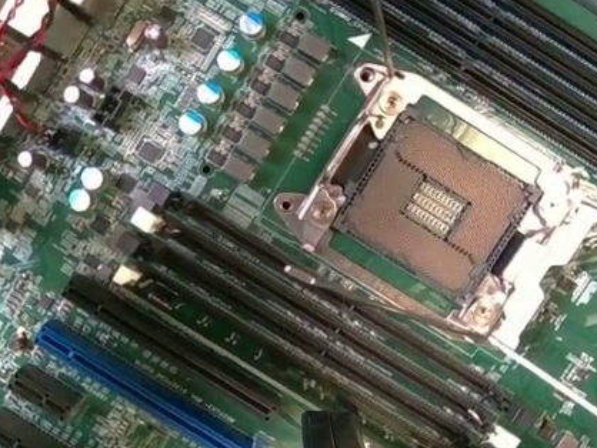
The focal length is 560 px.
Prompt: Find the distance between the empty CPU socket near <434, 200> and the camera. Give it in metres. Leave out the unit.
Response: 0.210

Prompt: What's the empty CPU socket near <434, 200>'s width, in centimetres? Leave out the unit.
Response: 5.9

